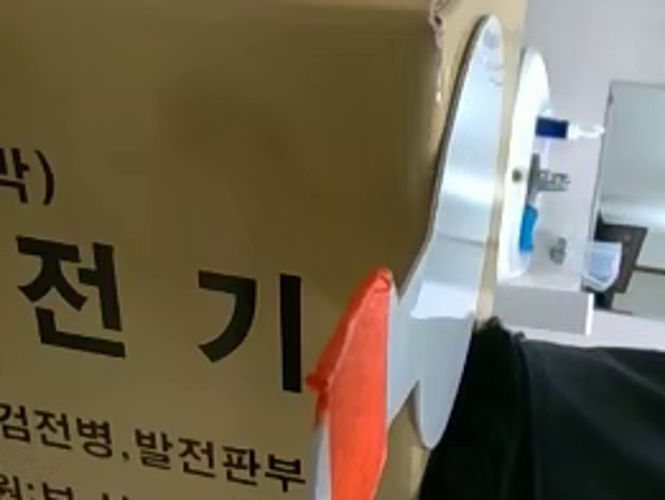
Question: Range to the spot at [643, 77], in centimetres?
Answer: 271.8 centimetres

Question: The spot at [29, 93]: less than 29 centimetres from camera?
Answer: yes

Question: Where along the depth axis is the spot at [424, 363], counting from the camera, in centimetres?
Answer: 14.4 centimetres

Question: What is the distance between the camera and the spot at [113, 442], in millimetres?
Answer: 169 millimetres

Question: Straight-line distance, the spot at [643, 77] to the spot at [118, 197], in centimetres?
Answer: 276.6 centimetres

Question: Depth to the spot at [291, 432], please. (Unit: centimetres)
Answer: 15.7 centimetres

